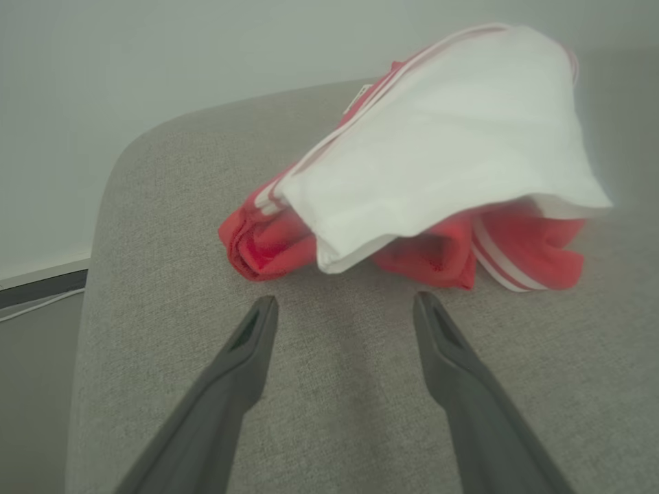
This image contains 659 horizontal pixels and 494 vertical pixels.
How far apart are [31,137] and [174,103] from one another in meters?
0.185

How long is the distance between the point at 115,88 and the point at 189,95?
0.087 metres

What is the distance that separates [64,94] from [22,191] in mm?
177

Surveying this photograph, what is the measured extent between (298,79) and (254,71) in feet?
0.212

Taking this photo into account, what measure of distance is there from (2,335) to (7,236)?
0.162m

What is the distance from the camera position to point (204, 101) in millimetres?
476

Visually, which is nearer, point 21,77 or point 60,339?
point 21,77

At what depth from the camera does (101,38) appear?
1.251 feet

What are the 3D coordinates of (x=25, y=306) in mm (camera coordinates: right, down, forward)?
(-516, 101, 572)

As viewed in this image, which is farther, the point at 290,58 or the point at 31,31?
the point at 290,58

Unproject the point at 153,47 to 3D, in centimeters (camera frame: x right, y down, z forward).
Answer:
(-21.1, -23.9, 40.4)

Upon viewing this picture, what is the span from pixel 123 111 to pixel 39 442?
45.2cm

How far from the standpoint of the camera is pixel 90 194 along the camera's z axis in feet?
1.725

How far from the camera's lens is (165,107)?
465 mm

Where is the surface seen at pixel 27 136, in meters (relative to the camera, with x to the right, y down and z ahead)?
(-0.389, -0.143, 0.433)

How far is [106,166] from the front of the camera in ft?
1.646

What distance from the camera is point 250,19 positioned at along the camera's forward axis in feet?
1.358

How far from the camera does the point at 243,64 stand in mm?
453

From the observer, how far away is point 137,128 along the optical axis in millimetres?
473

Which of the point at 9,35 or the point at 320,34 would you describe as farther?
the point at 320,34

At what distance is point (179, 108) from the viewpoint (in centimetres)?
47.1
